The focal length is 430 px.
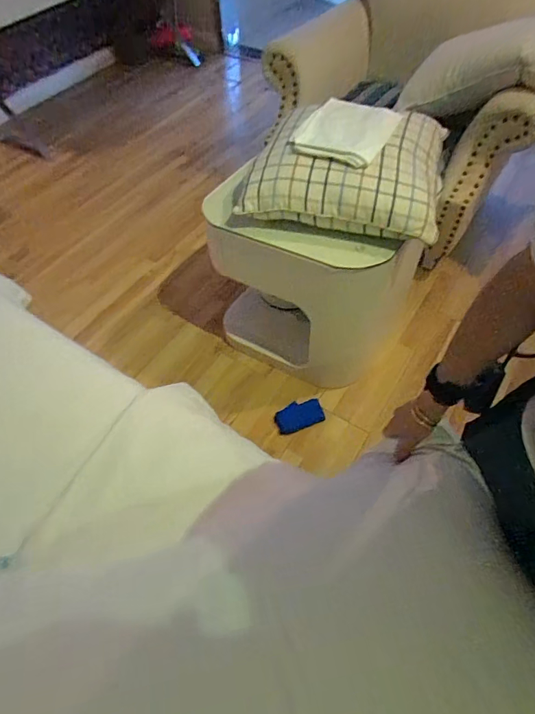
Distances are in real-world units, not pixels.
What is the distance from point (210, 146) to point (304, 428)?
1.747 metres

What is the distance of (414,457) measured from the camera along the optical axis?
0.598m

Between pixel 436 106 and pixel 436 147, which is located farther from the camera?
pixel 436 106

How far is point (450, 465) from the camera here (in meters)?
0.572

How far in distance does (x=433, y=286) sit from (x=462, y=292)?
141 millimetres

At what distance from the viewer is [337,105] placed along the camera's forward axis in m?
1.093

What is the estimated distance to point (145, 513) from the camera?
28.52 inches

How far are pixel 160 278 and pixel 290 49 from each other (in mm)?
1021

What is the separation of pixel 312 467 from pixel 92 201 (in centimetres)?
174.0

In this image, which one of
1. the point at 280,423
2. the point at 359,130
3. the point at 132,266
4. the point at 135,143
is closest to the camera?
the point at 359,130

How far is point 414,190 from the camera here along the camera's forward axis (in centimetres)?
98.0

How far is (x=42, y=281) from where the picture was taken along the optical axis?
175.3 centimetres

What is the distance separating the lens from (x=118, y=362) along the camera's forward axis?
1.438 metres

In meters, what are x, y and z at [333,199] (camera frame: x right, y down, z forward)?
(0.154, -0.371, 1.005)

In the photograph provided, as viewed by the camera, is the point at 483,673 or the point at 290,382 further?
the point at 290,382

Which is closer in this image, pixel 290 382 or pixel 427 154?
pixel 427 154

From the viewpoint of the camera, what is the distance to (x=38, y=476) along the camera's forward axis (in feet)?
3.168

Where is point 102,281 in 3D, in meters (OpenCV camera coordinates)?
(-0.718, -0.327, 1.859)

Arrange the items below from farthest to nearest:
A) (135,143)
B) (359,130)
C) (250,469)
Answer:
1. (135,143)
2. (359,130)
3. (250,469)

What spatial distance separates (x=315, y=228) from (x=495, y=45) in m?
0.876

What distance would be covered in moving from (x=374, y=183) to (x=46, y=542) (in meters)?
0.963

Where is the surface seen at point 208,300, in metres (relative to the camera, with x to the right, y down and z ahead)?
(-0.245, -0.236, 1.783)

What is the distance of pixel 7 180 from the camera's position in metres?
2.285
